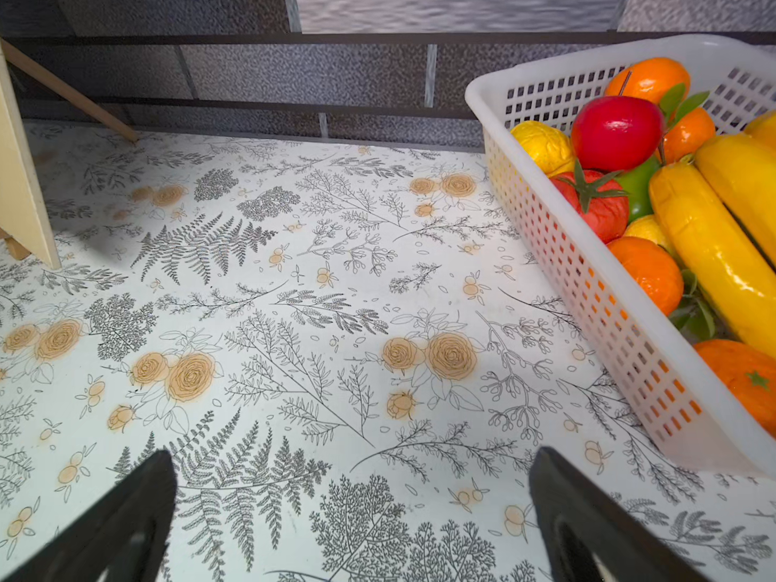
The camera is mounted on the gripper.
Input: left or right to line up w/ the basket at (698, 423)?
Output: right
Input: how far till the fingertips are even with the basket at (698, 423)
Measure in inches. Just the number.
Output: 2.7
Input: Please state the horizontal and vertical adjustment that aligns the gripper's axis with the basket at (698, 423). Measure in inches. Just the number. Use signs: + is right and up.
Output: 6.9, -2.4
